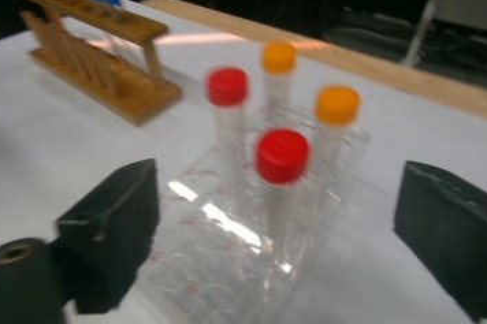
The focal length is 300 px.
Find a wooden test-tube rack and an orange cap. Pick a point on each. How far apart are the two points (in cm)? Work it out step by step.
Wooden test-tube rack: at (136, 92), depth ≈ 33.3 cm
Orange cap: at (338, 99), depth ≈ 14.0 cm
Difference across the image ≈ 17.4 cm
Depth difference = 33.3 − 14.0 = 19.3 cm
Distance = √(difference across the image² + depth difference²) = √(17.4² + 19.3²) = 26.0 cm
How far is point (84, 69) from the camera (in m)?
0.341
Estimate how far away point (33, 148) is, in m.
0.297
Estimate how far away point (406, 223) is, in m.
0.089
